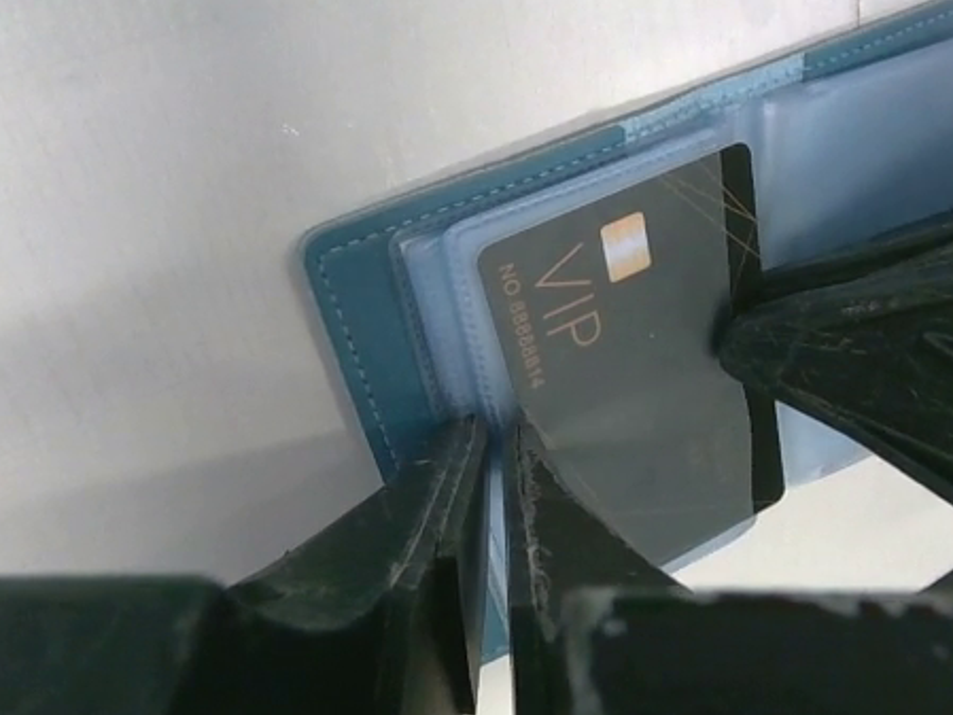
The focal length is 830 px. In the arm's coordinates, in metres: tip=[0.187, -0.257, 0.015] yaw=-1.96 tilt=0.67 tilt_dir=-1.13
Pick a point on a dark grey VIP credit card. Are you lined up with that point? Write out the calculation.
Dark grey VIP credit card: at (610, 293)
Going straight down, the gripper lands at: (477, 413)
Gap right in the picture ≈ 0.022 m
Gap up in the picture ≈ 0.022 m
Picture right, in the arm's axes = (cos(yaw), sin(yaw)) = (cos(-1.96), sin(-1.96)) = (-0.379, -0.925)
Picture up, in the arm's axes = (-sin(yaw), cos(yaw)) = (0.925, -0.379)
Move = gap right · picture right + gap up · picture up = 0.022 · (-0.379, -0.925) + 0.022 · (0.925, -0.379) = (0.012, -0.029) m
Target = tip + move = (0.187, -0.257) + (0.012, -0.029) = (0.199, -0.286) m
Length of the move = √(0.012² + (-0.029)²) = 0.031 m
Lined up (within 0.02 m)? 0.031 ≥ 0.02, so no
